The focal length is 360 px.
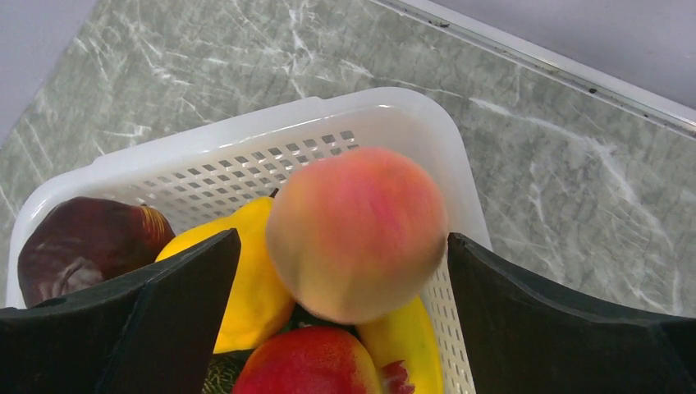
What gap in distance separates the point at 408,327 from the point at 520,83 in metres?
0.20

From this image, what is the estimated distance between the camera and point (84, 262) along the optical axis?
18.1 cm

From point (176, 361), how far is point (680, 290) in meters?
0.28

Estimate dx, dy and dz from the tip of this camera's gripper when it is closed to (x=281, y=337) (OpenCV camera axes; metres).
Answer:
(-0.027, 0.045, 0.009)

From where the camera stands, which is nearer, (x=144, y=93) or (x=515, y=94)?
(x=515, y=94)

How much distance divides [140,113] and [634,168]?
41.1cm

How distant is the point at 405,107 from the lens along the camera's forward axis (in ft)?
0.56

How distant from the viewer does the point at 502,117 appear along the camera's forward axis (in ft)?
0.86

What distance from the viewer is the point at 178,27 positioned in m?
0.35

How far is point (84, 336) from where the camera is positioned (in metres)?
0.07

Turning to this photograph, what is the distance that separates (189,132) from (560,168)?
0.24 meters

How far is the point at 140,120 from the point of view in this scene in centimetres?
33.7

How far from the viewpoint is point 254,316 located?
0.547ft

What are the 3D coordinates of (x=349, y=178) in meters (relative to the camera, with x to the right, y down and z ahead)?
(-0.002, -0.006, 0.137)

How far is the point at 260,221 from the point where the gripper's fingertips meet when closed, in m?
0.06

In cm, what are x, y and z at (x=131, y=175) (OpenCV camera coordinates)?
(-12.7, -1.1, 20.1)

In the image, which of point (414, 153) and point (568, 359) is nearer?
point (568, 359)

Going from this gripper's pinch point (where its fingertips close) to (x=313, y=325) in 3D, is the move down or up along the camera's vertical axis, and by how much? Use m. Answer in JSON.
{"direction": "down", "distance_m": 0.043}

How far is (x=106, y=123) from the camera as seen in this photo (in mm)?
346

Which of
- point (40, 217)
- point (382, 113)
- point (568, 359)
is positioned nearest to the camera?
point (568, 359)

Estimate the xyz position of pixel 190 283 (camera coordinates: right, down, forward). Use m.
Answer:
(-0.050, 0.027, 0.108)

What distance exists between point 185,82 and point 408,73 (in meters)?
0.21

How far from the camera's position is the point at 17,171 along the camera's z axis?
362 mm

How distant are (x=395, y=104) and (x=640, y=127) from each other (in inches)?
7.47

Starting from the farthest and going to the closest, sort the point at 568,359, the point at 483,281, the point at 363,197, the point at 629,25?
the point at 629,25, the point at 363,197, the point at 483,281, the point at 568,359

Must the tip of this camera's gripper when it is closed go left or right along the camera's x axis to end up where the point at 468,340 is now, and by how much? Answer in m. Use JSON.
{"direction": "right", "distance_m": 0.045}

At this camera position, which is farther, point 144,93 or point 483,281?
point 144,93
